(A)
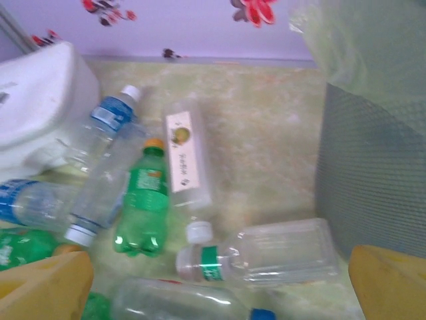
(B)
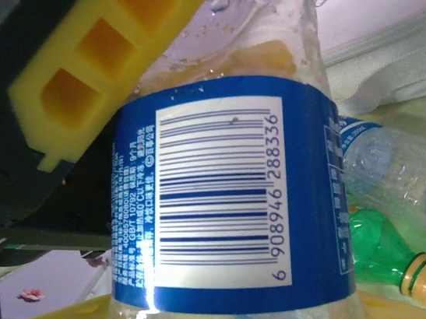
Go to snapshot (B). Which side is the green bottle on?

right

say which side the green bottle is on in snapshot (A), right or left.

left

